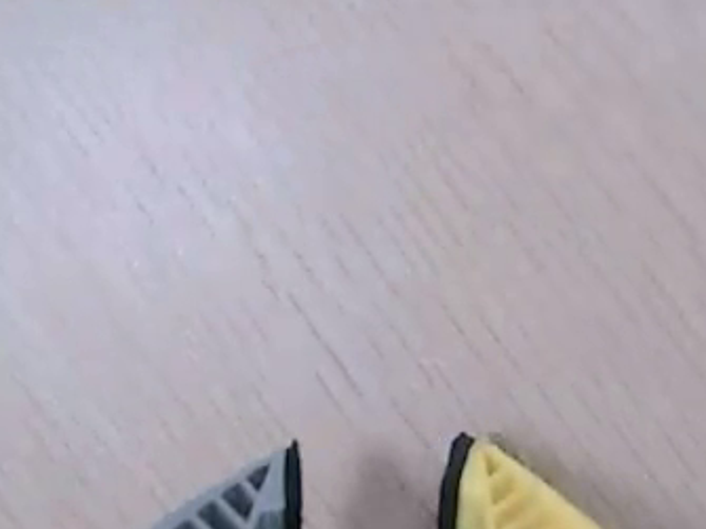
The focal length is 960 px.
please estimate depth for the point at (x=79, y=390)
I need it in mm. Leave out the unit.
139

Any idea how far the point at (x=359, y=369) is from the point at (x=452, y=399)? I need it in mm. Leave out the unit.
13

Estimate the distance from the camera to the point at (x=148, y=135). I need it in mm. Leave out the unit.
137

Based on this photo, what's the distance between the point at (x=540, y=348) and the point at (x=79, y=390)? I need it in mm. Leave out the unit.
66

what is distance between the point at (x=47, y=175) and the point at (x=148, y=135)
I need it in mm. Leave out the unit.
16

